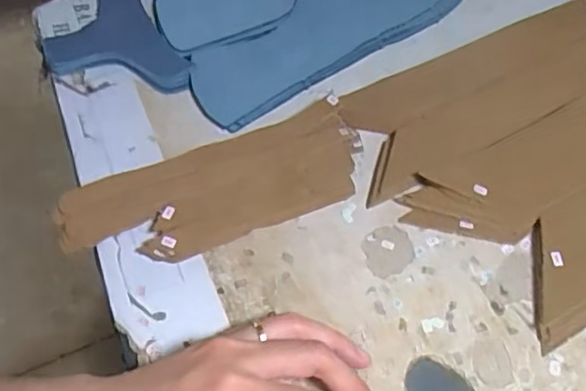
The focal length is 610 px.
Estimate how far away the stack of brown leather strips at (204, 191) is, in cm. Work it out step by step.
Opposite edges: (63, 247), (349, 144)
True size ≈ 19.4 cm
Apparent size = √((349 − 63)² + (247 − 144)²) = 304 px
Depth = focal length × true size / apparent size = 610 × 19.4 / 304 = 38.9 cm
